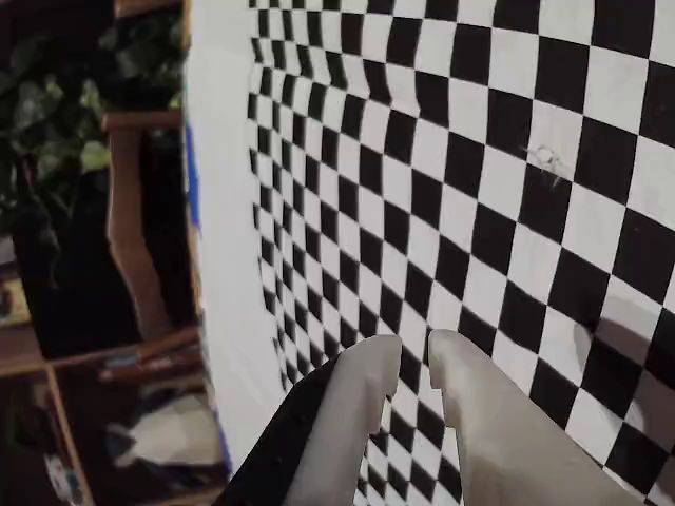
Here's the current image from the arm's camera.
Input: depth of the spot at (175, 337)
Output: That's 79 centimetres.
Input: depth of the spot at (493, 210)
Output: That's 19 centimetres.
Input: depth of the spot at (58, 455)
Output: That's 116 centimetres.
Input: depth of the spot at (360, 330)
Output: That's 30 centimetres.
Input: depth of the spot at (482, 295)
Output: That's 20 centimetres.
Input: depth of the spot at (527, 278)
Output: That's 18 centimetres.
